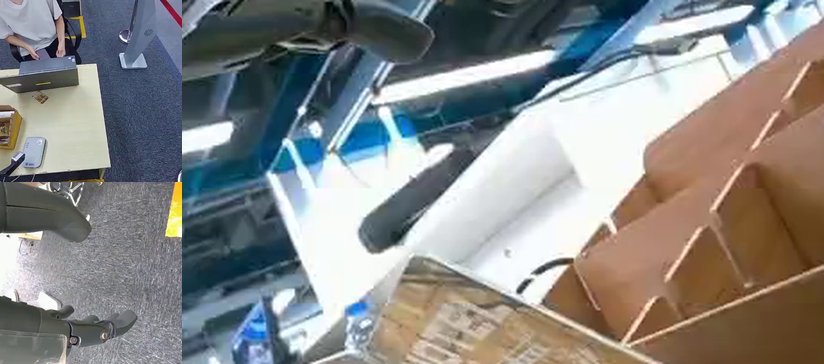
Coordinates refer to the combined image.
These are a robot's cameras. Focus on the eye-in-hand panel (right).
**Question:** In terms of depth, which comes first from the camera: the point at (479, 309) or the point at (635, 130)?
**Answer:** the point at (479, 309)

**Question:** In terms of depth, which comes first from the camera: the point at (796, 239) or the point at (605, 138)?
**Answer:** the point at (796, 239)

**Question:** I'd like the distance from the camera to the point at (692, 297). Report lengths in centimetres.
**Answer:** 19.0 cm

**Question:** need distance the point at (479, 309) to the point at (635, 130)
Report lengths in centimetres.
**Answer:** 49.5 cm

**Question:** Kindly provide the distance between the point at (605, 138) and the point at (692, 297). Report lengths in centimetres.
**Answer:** 39.4 cm

